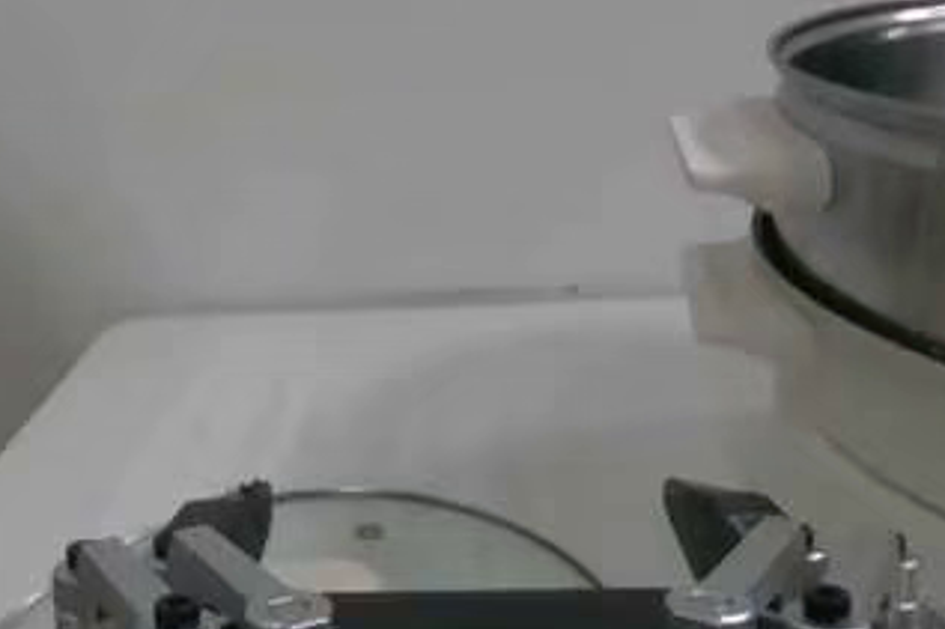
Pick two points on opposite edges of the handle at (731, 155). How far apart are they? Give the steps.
Physical span ≈ 4.8 cm
Opposite edges: (678, 155), (824, 155)
Span in the image = 824 − 678 = 146 px
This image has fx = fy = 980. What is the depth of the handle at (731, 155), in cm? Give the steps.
Depth = focal length × physical span / span in the image = 980 × 4.8 / 146 = 32.2 cm
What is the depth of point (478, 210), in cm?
68.7
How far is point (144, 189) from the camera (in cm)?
70.0
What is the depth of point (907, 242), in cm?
28.4
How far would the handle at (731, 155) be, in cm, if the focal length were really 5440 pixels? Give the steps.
Depth = focal length × physical span / span in the image = 5440 × 4.8 / 146 = 178.8 cm
